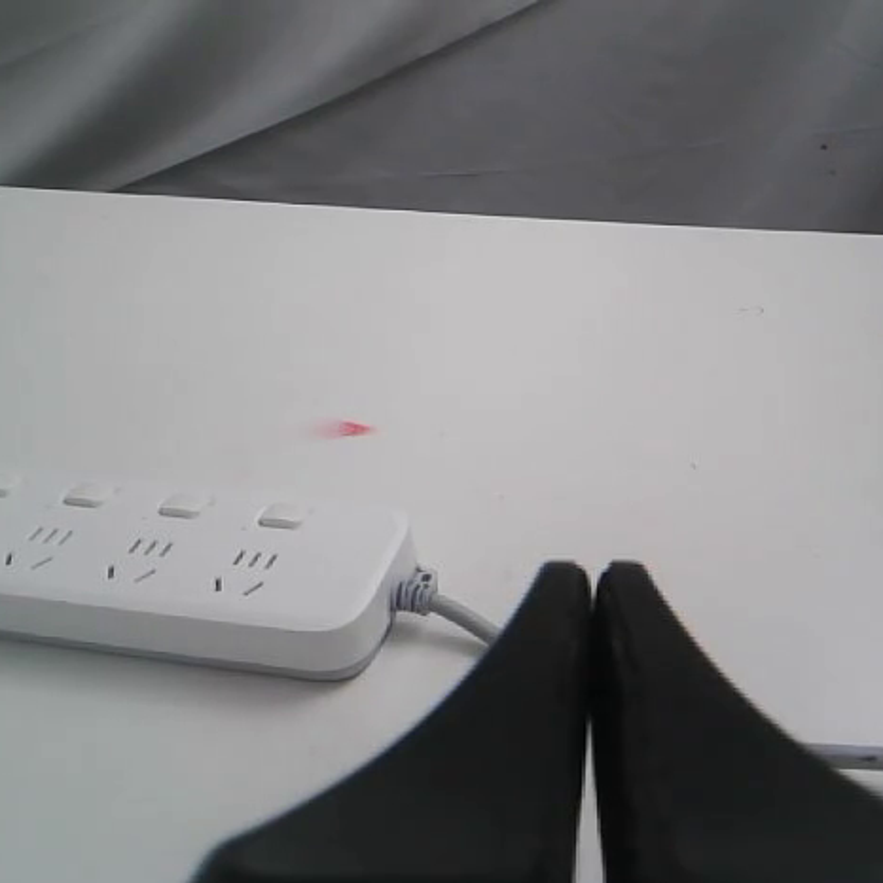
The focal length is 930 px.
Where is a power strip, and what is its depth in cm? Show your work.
Pixel: (237, 578)
Opposite edges: (181, 660), (199, 489)
Span in the image = sqrt((199 - 181)^2 + (660 - 489)^2) = 172 px
Actual span: about 6.9 cm
Depth = focal length * actual span / span in the image = 930 * 6.9 / 172 = 37.3 cm
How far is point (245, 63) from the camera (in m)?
1.173
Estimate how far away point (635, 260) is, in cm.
63.9
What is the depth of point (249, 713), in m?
0.327
